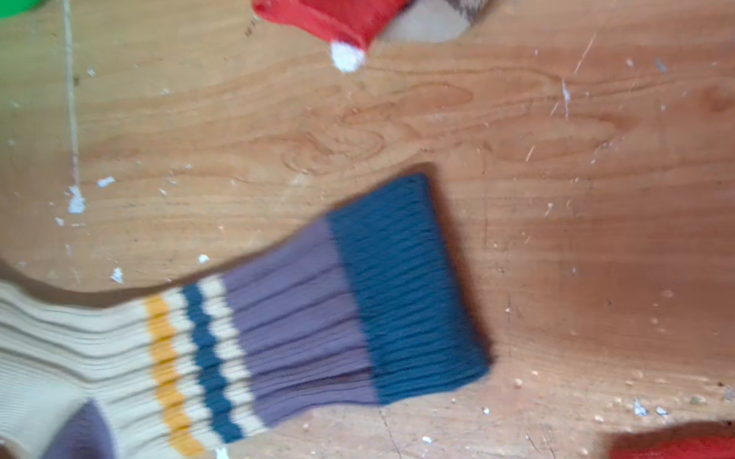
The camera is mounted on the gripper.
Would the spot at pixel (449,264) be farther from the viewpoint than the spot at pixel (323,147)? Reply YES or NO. NO
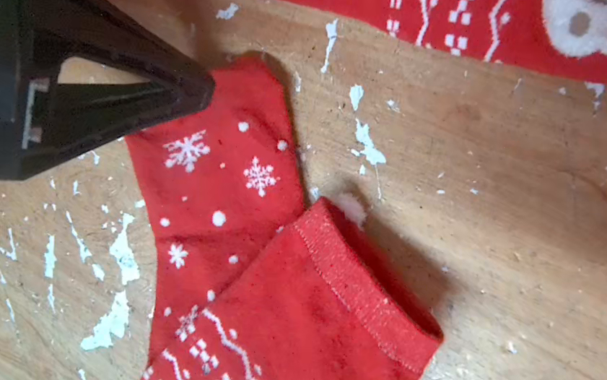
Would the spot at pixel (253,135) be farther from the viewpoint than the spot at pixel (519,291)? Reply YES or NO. YES
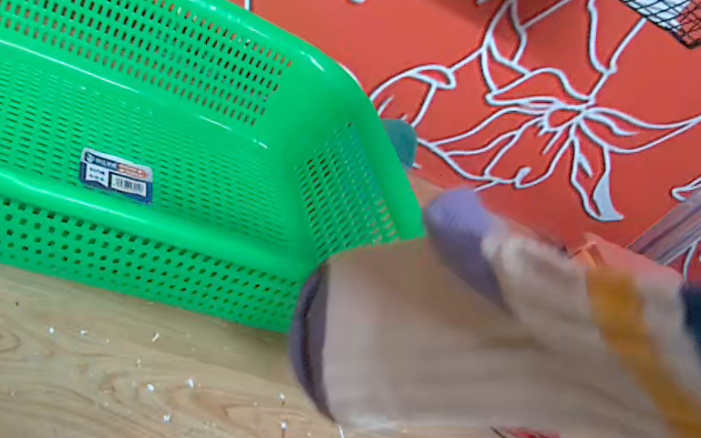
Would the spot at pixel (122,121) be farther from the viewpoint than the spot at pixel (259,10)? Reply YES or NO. NO
